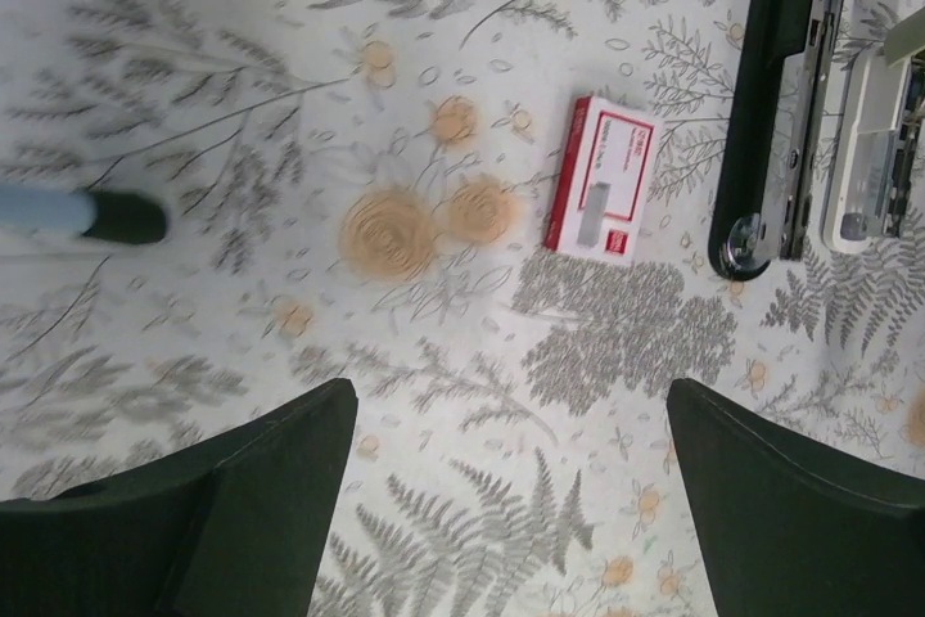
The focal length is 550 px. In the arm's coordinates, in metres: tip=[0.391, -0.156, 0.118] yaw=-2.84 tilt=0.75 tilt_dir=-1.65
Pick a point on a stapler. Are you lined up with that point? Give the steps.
Stapler: at (763, 189)
Spot straight below the gripper: (440, 314)
Error right in the image ~ 0.155 m
Error up in the image ~ 0.057 m
Image right, in the arm's axes = (cos(yaw), sin(yaw)) = (cos(-2.84), sin(-2.84)) = (-0.955, -0.297)
Image up, in the arm's axes = (-sin(yaw), cos(yaw)) = (0.297, -0.955)
Move = error right * image right + error up * image up = 0.155 * (-0.955, -0.297) + 0.057 * (0.297, -0.955) = (-0.131, -0.100) m
New position = tip + move = (0.391, -0.156) + (-0.131, -0.100) = (0.260, -0.256) m
Distance to move = sqrt((-0.131)**2 + (-0.100)**2) = 0.165 m
Lined up (within 0.02 m)? 0.165 >= 0.02, so no
